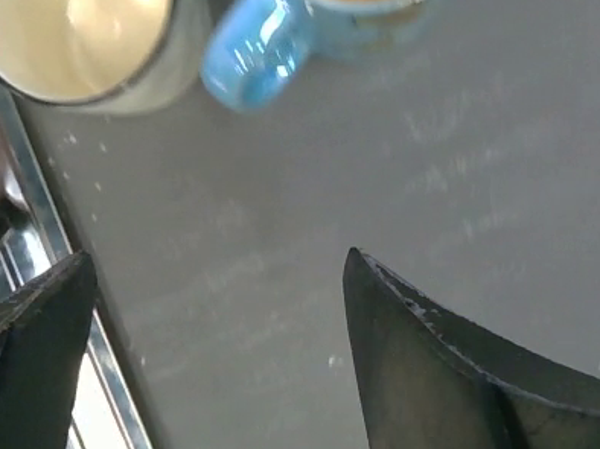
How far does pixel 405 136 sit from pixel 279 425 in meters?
0.162

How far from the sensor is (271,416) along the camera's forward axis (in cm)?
31.7

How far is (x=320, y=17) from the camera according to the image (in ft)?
0.627

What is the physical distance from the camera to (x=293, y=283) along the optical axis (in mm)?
308

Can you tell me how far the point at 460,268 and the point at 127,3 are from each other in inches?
8.35

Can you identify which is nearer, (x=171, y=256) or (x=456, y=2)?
(x=456, y=2)

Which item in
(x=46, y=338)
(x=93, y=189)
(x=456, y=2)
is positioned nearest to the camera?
(x=46, y=338)

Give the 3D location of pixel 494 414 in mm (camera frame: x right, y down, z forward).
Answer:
(22, 22, 72)

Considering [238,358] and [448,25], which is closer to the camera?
[448,25]

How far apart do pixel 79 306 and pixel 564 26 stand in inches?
10.14

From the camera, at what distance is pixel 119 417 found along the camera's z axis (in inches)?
12.46

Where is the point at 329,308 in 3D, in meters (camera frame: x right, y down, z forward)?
(0.014, 0.042, 0.309)

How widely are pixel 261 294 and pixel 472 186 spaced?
0.117 m

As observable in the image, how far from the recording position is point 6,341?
0.088 metres

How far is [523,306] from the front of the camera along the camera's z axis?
0.304 meters

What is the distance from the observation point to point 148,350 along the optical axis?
317mm

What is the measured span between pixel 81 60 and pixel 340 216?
15.5 centimetres

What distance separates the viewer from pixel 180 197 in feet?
1.004

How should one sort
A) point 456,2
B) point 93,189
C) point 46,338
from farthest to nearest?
point 93,189
point 456,2
point 46,338

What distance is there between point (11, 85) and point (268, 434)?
21.4cm

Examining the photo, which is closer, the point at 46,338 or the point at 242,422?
the point at 46,338

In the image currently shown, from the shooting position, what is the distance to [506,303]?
30.4 centimetres

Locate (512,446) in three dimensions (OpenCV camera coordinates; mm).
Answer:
(23, 24, 68)
